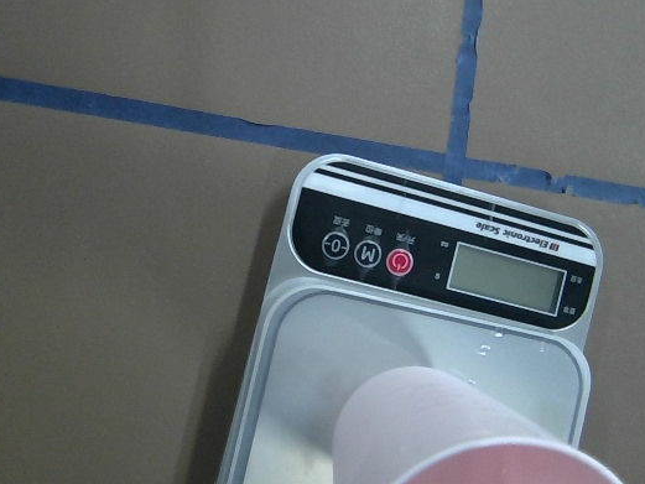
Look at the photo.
> Tell me the distance from the camera to the spot at pixel (239, 5). Answer in millimetres. Format: JSON
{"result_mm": 257}
> i need the depth for the scale at pixel (401, 254)
Answer in millimetres. Format: JSON
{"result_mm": 250}
> Please report the distance between the lens and the spot at pixel (379, 451). Answer in millimetres. Format: JSON
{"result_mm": 175}
> Estimate the camera's range to the spot at pixel (539, 240). Answer in millimetres. Format: JSON
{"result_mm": 262}
> What's the camera depth reading for the spot at pixel (263, 364) in millimetres? Format: JSON
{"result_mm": 226}
> Looking at this photo, what's the depth of the spot at pixel (47, 253) in millimetres? Format: JSON
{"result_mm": 242}
